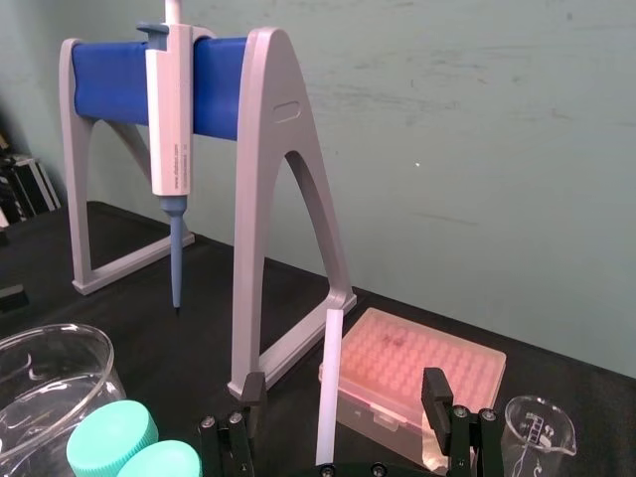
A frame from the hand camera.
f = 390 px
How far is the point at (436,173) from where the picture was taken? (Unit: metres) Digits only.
0.626
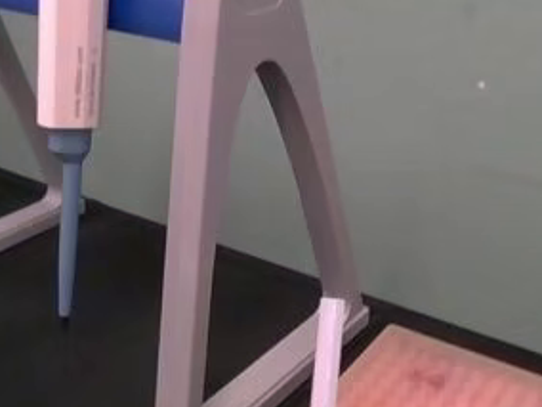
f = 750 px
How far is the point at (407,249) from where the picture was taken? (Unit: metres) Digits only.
0.811
